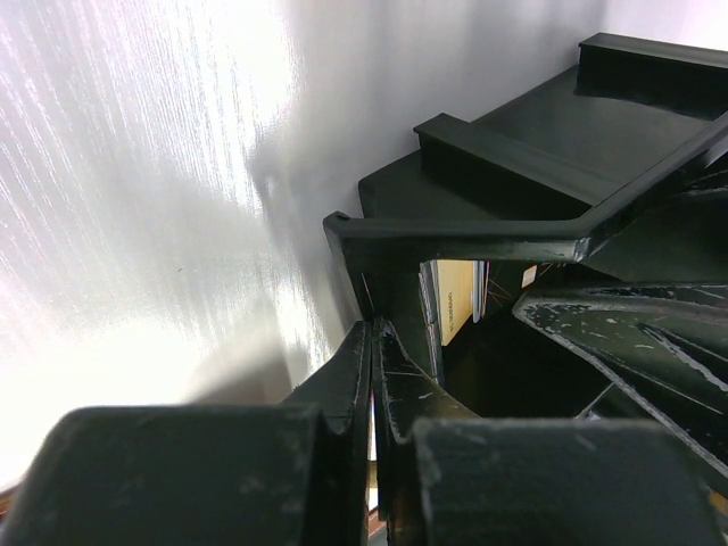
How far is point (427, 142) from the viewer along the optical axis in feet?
0.509

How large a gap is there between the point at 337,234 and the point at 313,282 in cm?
4.6

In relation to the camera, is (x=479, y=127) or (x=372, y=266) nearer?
(x=372, y=266)

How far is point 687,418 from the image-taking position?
0.426ft

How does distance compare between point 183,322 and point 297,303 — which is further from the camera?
point 297,303

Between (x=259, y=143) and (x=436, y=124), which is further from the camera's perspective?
(x=436, y=124)

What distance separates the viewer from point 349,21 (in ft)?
0.409

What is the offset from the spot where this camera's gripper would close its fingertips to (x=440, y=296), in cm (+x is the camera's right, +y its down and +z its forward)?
(2.7, -1.0, 2.9)

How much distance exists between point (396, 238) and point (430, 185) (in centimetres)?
3.3

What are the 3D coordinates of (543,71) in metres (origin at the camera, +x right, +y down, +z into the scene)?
(0.072, -0.084, 0.182)

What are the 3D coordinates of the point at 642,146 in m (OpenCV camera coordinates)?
(0.084, -0.039, 0.135)

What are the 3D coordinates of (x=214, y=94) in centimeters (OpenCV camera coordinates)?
(-4.0, -4.6, 11.4)

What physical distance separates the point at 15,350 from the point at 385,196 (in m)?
0.113

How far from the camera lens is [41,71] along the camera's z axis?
0.092 meters

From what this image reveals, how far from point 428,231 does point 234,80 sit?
0.064 meters

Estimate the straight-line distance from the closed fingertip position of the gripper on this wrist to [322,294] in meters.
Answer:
0.032

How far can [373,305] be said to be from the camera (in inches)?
5.72

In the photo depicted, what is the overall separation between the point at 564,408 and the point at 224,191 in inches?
6.29

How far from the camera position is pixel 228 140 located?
0.399 ft

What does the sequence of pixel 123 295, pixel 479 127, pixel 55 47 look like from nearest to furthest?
pixel 55 47 → pixel 123 295 → pixel 479 127

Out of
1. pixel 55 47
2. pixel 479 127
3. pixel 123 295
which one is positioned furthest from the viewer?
pixel 479 127

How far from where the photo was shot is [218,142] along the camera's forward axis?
0.395 ft

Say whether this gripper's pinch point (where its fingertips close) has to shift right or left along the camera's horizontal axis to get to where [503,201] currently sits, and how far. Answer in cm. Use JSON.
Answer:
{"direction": "right", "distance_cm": 3.8}

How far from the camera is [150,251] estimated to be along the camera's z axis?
0.124 metres

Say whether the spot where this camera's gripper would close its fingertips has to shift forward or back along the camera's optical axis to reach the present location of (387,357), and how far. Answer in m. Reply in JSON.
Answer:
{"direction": "back", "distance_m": 0.043}

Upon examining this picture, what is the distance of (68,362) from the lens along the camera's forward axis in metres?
0.126
